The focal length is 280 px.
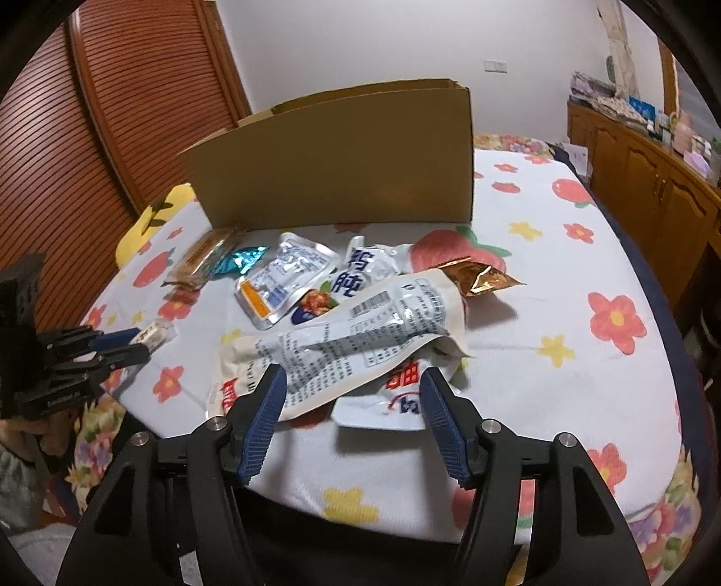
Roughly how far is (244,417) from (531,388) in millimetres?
140

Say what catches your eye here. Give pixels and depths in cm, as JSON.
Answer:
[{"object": "large white pouch", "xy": [342, 342], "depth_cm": 14.9}]

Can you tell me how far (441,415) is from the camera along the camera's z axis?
0.284ft

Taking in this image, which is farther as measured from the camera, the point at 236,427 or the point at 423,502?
the point at 423,502

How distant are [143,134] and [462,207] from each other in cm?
105.0

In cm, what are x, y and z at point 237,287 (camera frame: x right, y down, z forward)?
(-10.0, -1.0, 22.6)

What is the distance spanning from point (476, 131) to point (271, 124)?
6.994 ft

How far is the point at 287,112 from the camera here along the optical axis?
0.188 metres

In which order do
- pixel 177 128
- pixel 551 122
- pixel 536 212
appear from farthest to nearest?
pixel 551 122
pixel 177 128
pixel 536 212

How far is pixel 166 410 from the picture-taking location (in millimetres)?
158

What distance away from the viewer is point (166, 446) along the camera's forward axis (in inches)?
2.42

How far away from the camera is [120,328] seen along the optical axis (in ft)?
0.795

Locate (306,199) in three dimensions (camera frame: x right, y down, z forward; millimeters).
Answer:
(-46, -97, 258)

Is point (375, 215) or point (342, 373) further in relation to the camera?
point (375, 215)

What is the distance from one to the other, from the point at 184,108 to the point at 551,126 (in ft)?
7.823

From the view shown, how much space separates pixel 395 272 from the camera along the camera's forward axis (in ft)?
0.603

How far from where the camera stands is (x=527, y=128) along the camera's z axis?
152.1cm

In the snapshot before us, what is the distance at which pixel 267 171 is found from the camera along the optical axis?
0.239 metres
